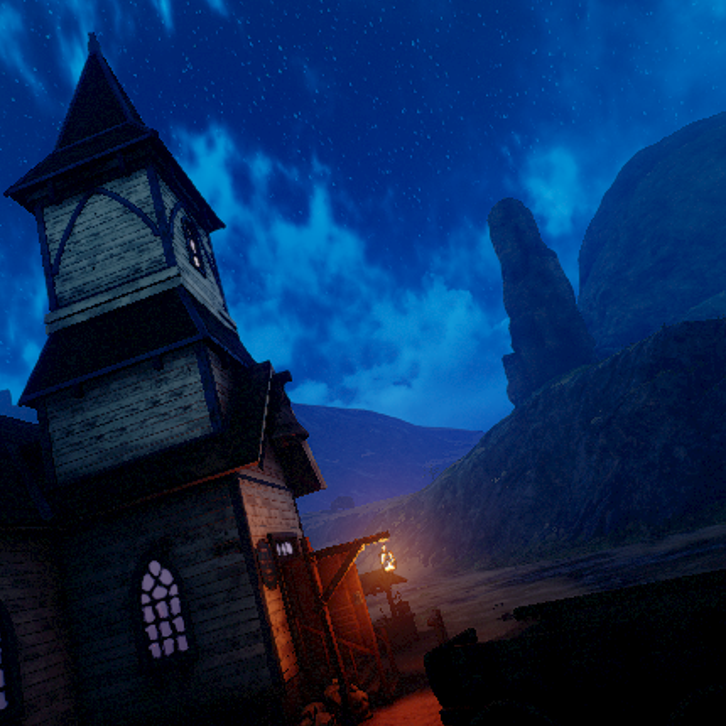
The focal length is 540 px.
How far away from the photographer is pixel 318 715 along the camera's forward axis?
900 centimetres

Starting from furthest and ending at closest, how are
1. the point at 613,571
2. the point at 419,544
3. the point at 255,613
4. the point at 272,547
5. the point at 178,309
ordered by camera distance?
1. the point at 419,544
2. the point at 613,571
3. the point at 178,309
4. the point at 272,547
5. the point at 255,613

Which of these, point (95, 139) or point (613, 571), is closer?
point (95, 139)

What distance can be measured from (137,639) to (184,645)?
4220 millimetres

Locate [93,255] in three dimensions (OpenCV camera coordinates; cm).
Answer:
(-648, -251, 1315)

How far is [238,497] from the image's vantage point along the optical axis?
404 inches

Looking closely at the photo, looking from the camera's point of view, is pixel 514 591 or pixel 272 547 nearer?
pixel 272 547

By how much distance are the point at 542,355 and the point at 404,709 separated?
62.4m

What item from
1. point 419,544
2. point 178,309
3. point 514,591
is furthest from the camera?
point 419,544

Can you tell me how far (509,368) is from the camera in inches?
2792

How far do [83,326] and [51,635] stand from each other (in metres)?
6.64

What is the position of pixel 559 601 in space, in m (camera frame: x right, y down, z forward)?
(2.26, 2.76, 6.01)

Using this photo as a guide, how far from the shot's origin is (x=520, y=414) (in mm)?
54861

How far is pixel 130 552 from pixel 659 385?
35734 millimetres

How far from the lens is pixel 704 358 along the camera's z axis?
3695cm

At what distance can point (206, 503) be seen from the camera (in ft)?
34.0

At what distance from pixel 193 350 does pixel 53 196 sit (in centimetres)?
585

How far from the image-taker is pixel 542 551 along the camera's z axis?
32.7 metres

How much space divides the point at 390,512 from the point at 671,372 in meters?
34.5

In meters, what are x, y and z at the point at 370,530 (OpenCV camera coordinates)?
(0.82, 19.51, 60.57)

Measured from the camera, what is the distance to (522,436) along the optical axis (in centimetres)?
5196

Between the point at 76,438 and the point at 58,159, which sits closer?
the point at 76,438

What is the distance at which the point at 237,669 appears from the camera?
928 centimetres
